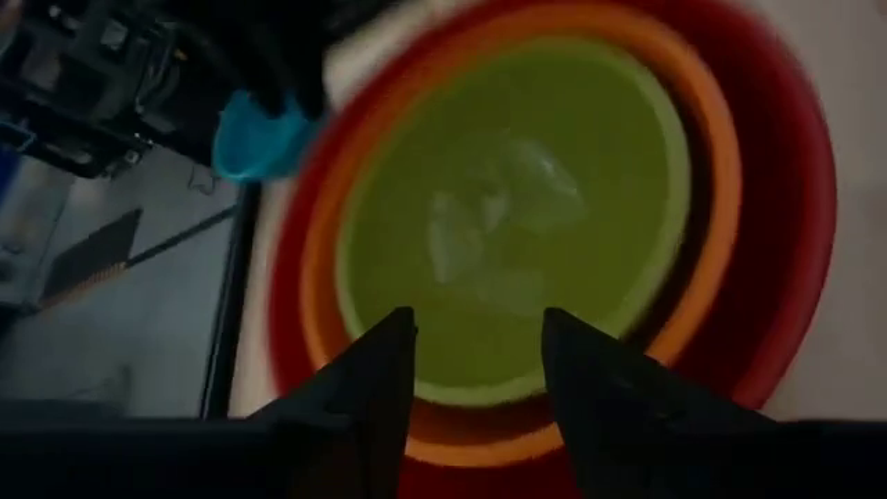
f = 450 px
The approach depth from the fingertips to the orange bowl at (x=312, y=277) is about 0.140 metres.
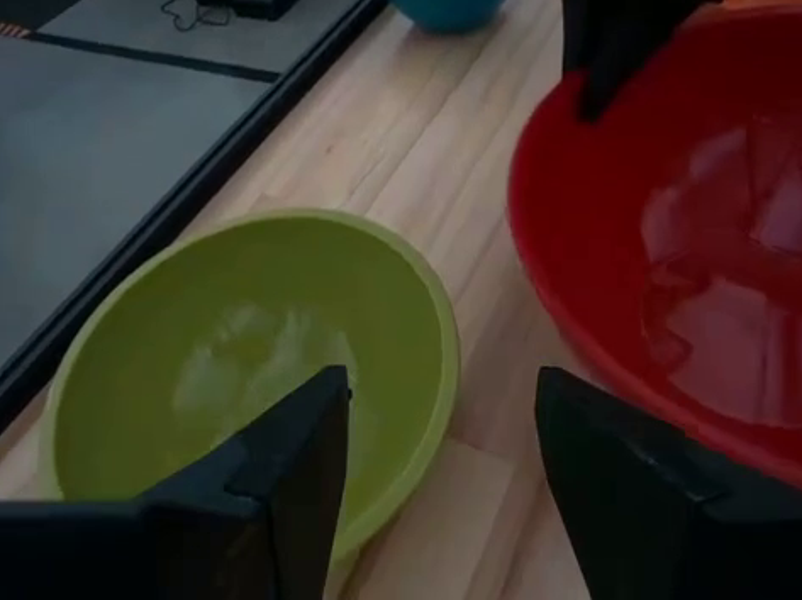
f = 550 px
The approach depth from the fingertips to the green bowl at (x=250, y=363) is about 0.190 metres.
